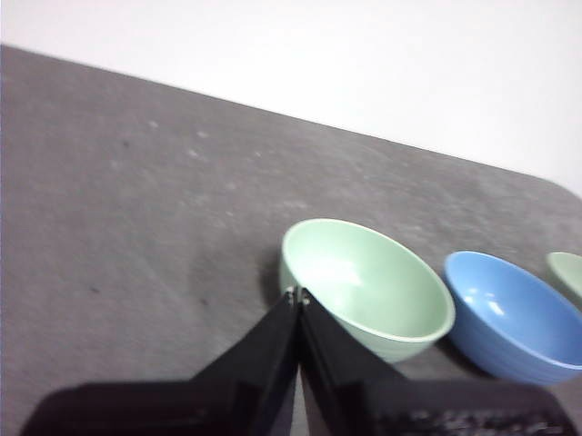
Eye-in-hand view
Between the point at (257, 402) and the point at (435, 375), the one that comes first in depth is the point at (257, 402).
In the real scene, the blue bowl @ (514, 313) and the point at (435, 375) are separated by 0.13 meters, point to point.
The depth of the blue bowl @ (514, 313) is 0.41 meters.
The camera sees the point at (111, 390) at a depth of 0.06 meters.
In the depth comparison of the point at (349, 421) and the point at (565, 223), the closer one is the point at (349, 421).
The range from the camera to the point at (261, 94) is 0.77 meters.
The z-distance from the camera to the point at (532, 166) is 1.04 meters.
